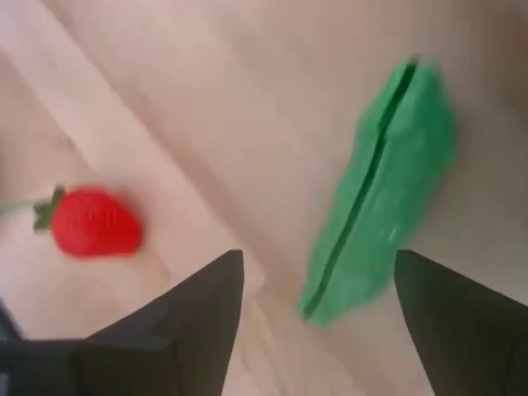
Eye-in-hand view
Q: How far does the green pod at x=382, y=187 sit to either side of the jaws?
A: Right 20 millimeters
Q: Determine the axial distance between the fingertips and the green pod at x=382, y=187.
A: 16 millimeters
